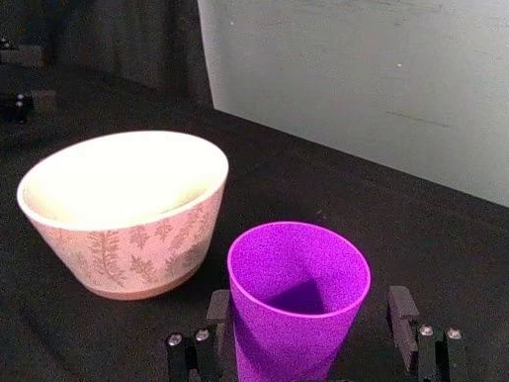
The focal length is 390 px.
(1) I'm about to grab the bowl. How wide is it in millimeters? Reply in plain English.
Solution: The width across the bowl works out to 131 millimetres.
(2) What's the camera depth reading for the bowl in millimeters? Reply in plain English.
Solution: The bowl has a depth from the camera of 327 millimetres.
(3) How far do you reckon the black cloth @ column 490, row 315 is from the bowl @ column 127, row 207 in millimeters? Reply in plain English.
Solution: The 3D distance between the black cloth and the bowl comes to 295 millimetres.
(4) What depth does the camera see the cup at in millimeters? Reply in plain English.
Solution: The depth of the cup is 167 millimetres.
